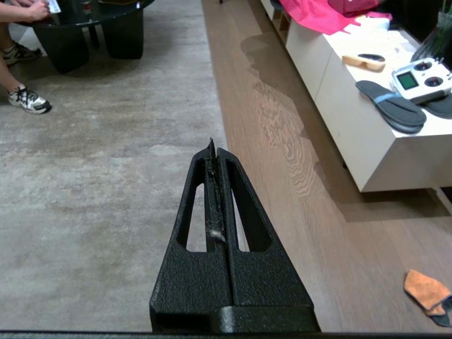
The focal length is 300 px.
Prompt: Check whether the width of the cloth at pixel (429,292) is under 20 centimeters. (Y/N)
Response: Y

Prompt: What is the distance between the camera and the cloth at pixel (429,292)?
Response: 99.6 centimeters

